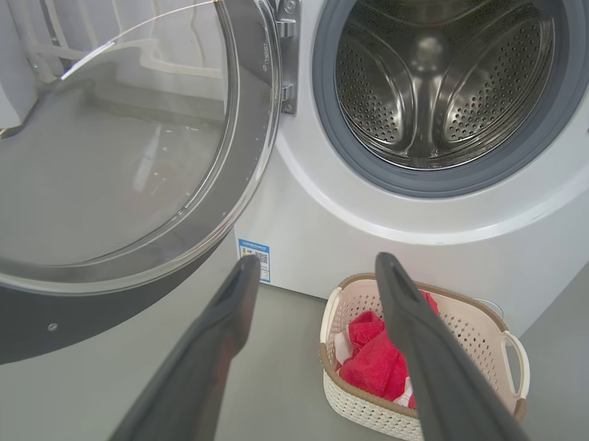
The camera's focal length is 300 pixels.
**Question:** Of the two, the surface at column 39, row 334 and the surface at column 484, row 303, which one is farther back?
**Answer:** The surface at column 484, row 303.

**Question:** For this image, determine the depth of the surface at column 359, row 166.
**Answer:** Around 46.2 cm.

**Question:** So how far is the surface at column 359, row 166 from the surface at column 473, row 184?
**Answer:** Around 16.8 cm.

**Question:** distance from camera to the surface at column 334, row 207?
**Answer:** Around 50.9 cm.

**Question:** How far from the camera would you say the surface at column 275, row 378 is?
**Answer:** Around 52.8 cm.

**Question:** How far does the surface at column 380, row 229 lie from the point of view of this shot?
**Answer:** Around 50.4 cm.

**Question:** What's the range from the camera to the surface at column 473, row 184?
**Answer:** Around 41.5 cm.

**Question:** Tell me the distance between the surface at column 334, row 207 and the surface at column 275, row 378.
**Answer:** Around 31.6 cm.

